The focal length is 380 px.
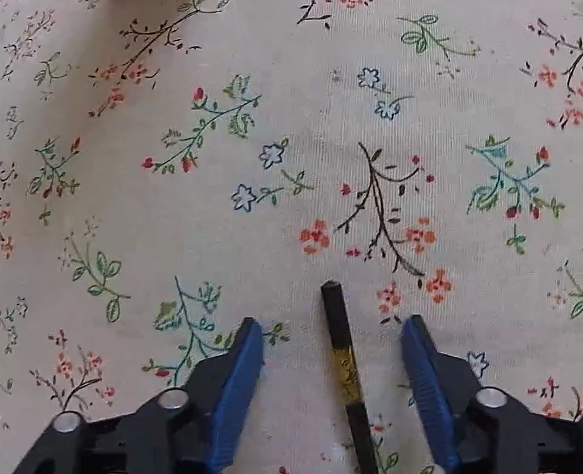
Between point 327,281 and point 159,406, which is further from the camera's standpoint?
point 327,281

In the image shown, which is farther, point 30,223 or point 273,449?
point 30,223

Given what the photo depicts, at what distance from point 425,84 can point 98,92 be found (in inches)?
5.89

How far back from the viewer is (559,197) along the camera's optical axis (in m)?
0.12

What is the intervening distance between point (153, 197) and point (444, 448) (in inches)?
5.15

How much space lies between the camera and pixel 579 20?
0.12 metres

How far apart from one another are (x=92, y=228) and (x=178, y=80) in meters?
0.07

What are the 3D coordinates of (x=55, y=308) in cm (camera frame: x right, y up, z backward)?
(-10.9, -3.2, -14.6)

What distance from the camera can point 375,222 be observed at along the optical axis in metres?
0.13

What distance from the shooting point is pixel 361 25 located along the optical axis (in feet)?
0.45

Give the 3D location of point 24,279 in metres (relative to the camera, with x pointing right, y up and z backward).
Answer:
(-0.134, -0.021, -0.151)

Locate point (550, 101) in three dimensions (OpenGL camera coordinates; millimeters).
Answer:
(105, 57, -119)

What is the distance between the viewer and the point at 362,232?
0.13 m

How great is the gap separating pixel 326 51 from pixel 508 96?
0.08 m

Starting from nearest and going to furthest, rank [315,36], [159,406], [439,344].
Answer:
1. [159,406]
2. [439,344]
3. [315,36]

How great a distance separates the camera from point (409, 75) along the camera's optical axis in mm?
131

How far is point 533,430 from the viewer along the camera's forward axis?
0.06m

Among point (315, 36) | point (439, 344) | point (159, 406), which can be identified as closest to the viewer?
point (159, 406)

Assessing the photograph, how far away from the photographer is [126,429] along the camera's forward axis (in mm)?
72

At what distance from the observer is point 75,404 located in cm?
13.8

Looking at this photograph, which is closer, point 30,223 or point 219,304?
point 219,304

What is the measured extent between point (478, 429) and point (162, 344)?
0.367 feet

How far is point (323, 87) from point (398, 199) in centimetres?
5.2
